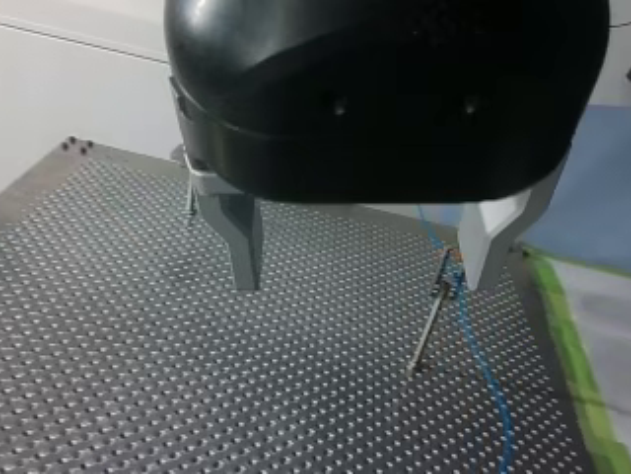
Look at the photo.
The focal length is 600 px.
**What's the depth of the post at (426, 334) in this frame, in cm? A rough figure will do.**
69 cm, roughly.

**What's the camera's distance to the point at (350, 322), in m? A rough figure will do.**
It's about 0.77 m away.

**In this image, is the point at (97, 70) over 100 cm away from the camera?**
yes

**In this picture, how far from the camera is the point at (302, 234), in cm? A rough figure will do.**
About 93 cm from the camera.

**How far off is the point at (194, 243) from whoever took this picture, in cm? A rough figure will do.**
Maybe 84 cm.

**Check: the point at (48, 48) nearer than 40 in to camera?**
no

